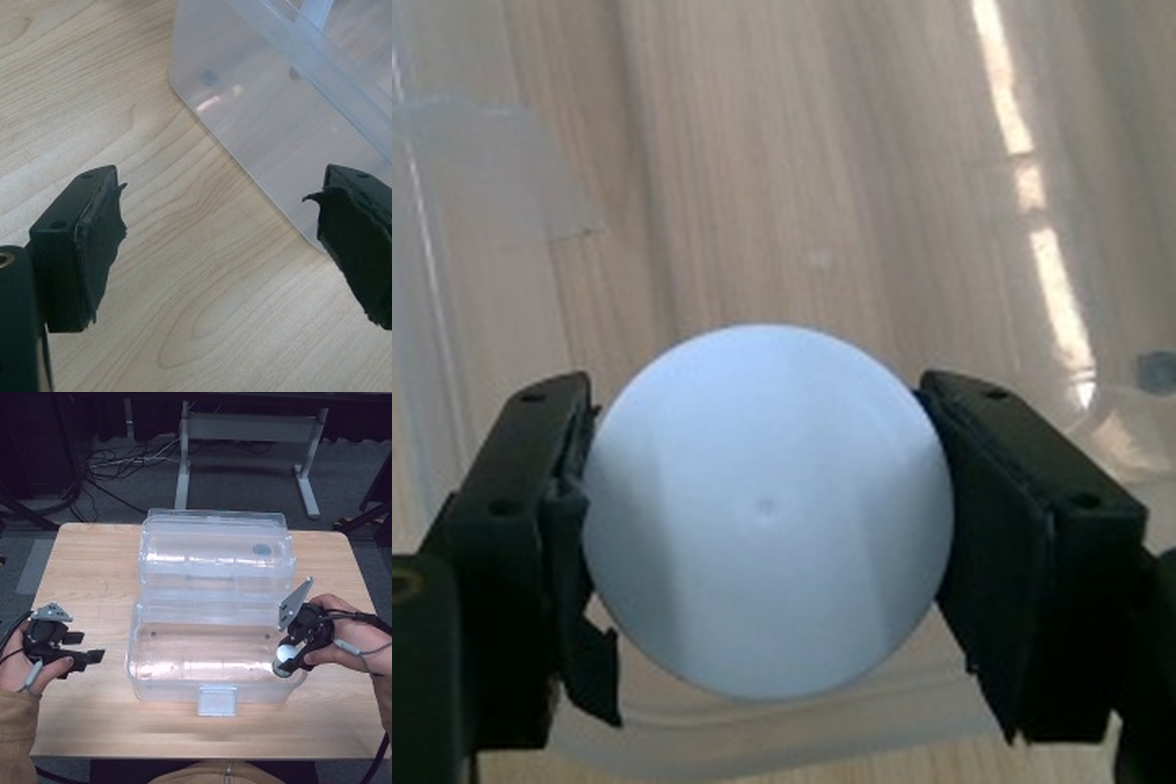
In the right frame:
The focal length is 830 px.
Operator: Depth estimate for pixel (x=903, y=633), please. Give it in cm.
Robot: approximately 8.9cm
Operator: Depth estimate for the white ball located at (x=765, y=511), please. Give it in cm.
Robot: approximately 8.8cm
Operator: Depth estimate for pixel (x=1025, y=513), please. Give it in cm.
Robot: approximately 7.7cm
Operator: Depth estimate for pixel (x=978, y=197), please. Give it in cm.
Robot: approximately 21.9cm
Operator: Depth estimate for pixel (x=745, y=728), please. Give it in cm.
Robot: approximately 21.6cm
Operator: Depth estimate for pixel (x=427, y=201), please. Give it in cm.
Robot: approximately 20.7cm
